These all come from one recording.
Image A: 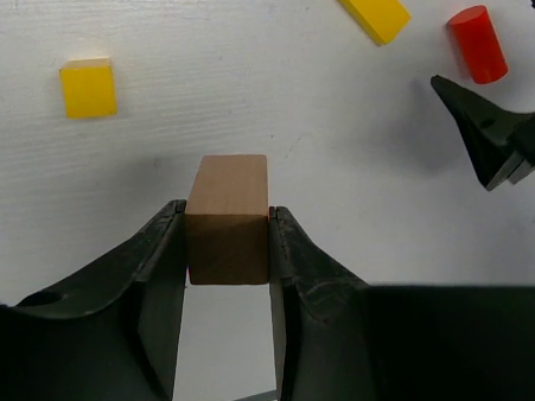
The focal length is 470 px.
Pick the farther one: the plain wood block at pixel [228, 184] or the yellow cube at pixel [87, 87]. yellow cube
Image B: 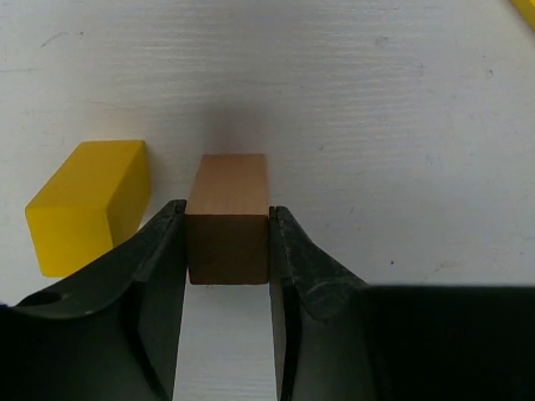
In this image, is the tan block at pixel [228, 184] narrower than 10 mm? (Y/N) N
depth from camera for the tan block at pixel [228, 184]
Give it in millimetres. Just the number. 153
